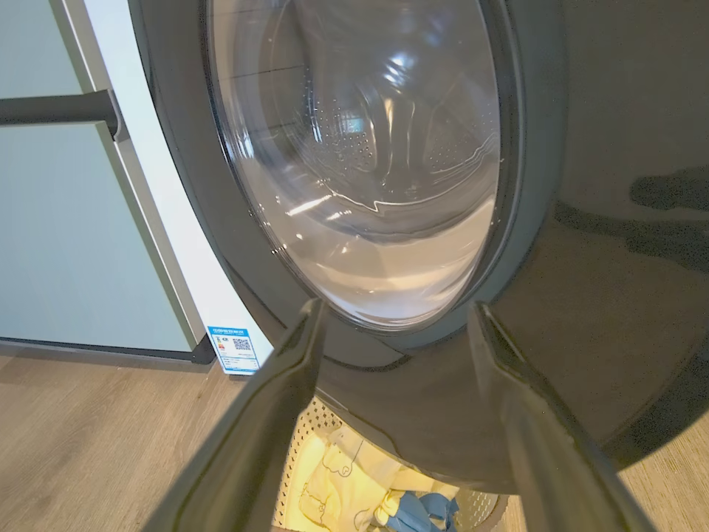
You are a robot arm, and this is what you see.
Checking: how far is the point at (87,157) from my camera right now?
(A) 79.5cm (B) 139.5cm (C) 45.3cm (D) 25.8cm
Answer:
C
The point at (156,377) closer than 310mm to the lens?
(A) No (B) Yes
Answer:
A
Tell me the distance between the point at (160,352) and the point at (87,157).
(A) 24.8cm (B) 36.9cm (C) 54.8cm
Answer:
B
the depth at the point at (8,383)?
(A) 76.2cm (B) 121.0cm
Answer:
A
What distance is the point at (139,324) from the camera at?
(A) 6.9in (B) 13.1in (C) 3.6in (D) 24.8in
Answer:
D
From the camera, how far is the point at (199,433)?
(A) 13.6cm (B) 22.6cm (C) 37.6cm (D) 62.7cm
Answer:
D
